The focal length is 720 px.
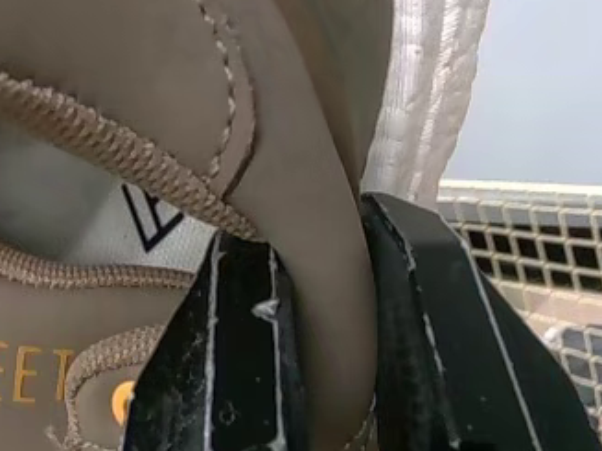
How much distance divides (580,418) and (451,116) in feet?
0.207

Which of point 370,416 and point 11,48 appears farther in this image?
point 370,416

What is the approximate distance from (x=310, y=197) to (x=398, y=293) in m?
0.013

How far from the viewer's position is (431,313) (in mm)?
70

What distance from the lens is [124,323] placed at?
97 mm

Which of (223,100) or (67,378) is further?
(67,378)

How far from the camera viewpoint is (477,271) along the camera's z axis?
0.076 metres

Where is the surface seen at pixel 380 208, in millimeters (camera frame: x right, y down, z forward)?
(9, -2, 87)

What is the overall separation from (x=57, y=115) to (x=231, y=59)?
0.056ft

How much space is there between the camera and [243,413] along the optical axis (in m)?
0.063

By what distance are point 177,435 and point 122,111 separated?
0.029m

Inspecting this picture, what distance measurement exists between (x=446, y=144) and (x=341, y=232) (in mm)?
50

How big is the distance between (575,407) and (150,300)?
0.054 meters

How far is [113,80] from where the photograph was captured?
6.4 cm

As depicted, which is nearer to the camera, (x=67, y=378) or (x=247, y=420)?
(x=247, y=420)

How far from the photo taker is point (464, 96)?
0.121 meters

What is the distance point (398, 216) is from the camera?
0.084 metres

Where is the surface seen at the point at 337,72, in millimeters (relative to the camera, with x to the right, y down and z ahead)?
(4, -17, 80)

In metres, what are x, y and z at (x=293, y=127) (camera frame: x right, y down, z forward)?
(-0.001, -0.010, 0.071)

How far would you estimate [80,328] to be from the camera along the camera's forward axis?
0.096 metres

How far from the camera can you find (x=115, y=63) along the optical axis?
0.210 feet
